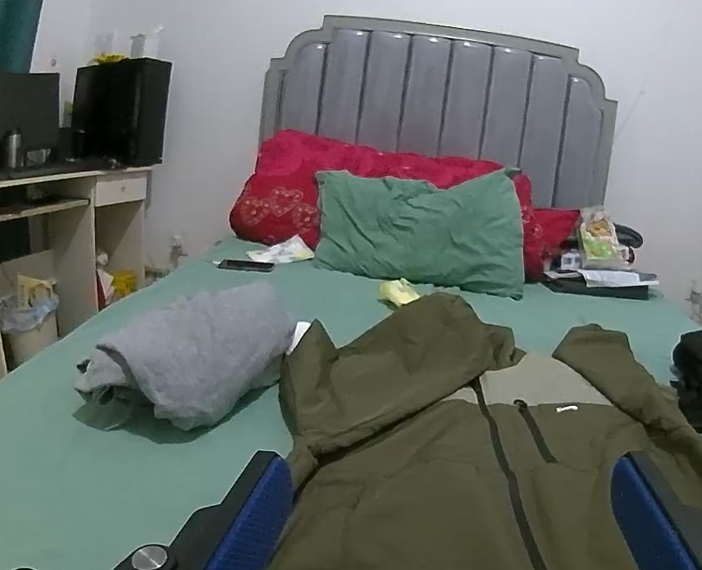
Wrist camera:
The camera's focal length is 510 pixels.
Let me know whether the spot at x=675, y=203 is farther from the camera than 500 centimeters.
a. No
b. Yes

a

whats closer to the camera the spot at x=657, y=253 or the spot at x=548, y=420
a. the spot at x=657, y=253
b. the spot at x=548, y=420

b

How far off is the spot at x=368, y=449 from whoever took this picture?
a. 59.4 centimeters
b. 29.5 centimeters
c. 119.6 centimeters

a

